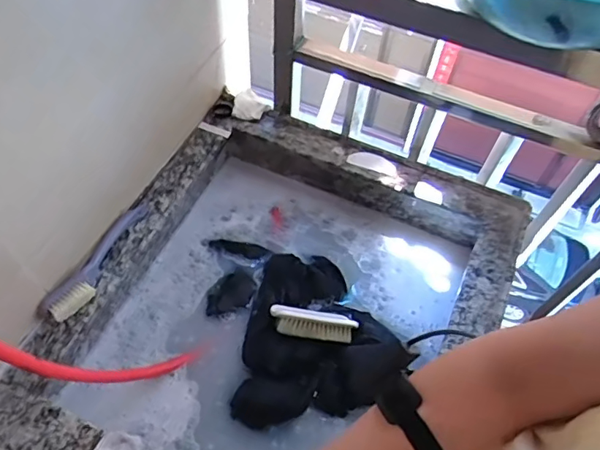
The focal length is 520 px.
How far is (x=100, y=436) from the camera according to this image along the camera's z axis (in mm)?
641

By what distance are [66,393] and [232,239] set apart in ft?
1.229

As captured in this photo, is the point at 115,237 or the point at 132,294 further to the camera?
the point at 132,294

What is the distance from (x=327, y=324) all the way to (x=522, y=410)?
1.423 ft

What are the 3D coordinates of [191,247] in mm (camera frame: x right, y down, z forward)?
(-199, 41, 951)

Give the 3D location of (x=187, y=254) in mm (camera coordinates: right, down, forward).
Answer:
(-205, 54, 940)

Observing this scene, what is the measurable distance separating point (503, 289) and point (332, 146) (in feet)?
1.244

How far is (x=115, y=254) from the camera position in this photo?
795mm

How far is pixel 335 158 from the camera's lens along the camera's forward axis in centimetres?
92.9

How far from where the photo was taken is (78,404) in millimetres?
767

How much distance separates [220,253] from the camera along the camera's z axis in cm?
95.1

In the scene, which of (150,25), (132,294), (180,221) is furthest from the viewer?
(180,221)

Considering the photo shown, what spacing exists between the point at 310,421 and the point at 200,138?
1.717 ft

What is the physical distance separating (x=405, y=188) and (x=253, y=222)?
0.942 feet

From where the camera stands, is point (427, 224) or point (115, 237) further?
point (427, 224)

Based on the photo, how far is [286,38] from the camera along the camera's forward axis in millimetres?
865

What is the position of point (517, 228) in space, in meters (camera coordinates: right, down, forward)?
(0.356, 0.006, 0.854)

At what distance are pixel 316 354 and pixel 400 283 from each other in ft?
0.712

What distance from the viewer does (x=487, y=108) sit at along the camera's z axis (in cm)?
85.3

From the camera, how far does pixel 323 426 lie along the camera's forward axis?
2.532 feet

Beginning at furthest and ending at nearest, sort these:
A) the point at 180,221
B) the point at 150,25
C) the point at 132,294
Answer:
the point at 180,221, the point at 132,294, the point at 150,25

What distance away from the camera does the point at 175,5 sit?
0.791 meters

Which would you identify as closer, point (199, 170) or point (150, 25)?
point (150, 25)
